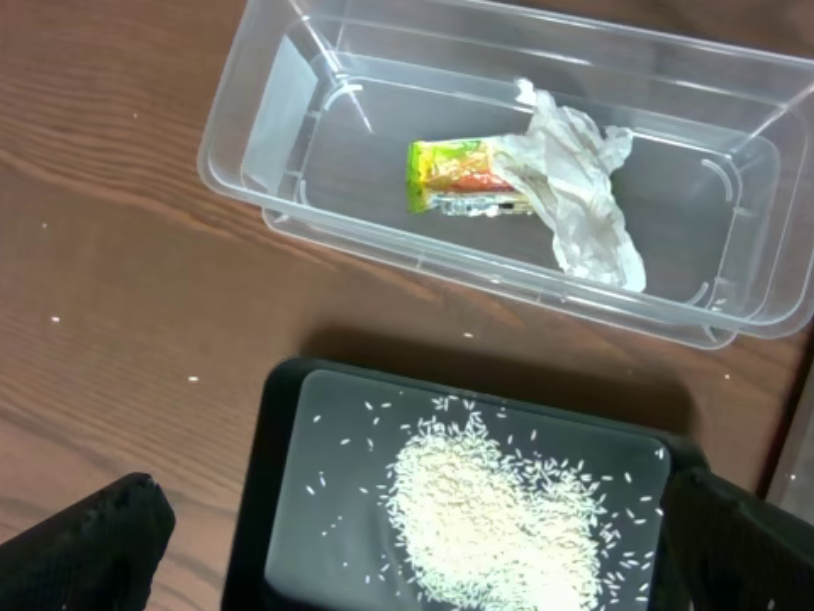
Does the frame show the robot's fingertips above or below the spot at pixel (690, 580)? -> Above.
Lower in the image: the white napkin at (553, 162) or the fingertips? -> The fingertips.
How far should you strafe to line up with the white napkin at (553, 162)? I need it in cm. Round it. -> Right by 8 cm.
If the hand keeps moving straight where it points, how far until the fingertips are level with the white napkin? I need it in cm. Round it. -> 25 cm.
